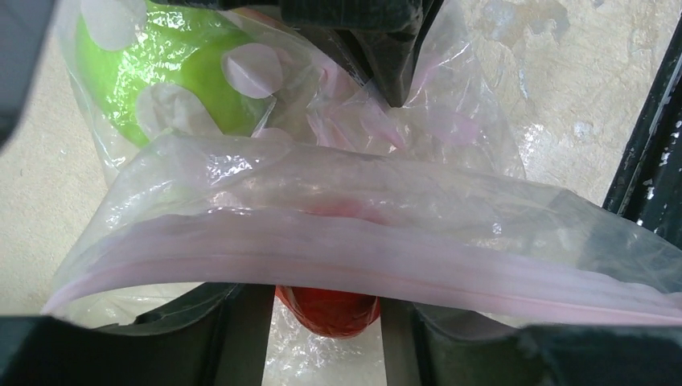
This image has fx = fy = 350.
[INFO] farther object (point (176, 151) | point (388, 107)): point (388, 107)
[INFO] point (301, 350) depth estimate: 7.4 inches
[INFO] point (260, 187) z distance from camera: 6.1 inches
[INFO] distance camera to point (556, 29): 7.5 inches
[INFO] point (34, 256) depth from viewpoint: 8.1 inches
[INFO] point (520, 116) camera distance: 7.4 inches
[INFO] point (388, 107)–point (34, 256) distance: 8.9 inches
